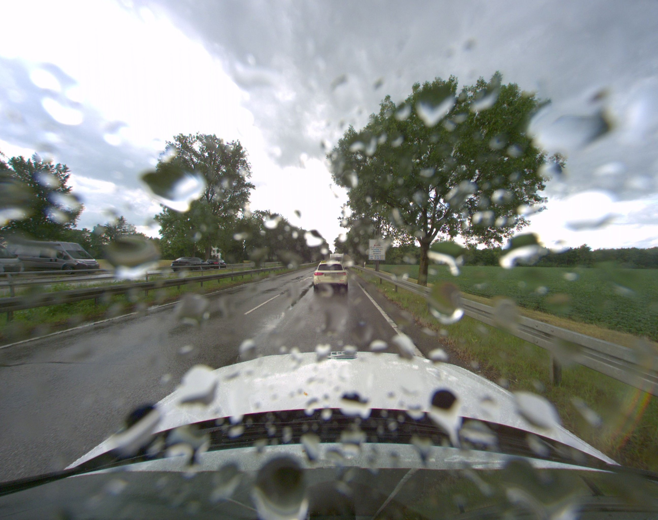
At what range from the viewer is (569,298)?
16606mm

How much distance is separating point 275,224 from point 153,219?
26.4m

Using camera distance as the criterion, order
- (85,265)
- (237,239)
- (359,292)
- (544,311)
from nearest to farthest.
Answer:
(359,292) → (544,311) → (85,265) → (237,239)

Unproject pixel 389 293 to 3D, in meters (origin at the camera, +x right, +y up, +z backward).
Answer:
(2.26, -1.40, -9.90)

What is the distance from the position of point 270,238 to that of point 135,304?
53.4 metres

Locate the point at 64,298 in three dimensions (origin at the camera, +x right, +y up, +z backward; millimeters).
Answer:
(-7208, -1058, -6597)

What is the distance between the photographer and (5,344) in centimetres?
500

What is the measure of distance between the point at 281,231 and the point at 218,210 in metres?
16.2

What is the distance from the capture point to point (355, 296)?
33.5ft

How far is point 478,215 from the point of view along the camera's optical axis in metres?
11.6

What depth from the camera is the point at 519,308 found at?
1339 centimetres

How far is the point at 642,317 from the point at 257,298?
16.5 m

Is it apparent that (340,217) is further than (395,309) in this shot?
Yes

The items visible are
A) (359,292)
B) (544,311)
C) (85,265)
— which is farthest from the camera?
(85,265)

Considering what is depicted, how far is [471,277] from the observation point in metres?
37.5

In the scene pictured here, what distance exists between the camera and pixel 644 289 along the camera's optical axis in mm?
23389

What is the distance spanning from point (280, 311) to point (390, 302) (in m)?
3.78

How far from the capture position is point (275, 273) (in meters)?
27.4

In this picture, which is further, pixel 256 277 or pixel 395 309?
pixel 256 277

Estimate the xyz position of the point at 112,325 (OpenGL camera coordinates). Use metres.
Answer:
(-6.94, -2.06, -7.72)

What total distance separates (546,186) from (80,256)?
34.6 meters

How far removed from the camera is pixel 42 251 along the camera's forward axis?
20255 mm

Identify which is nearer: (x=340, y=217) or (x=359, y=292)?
(x=359, y=292)
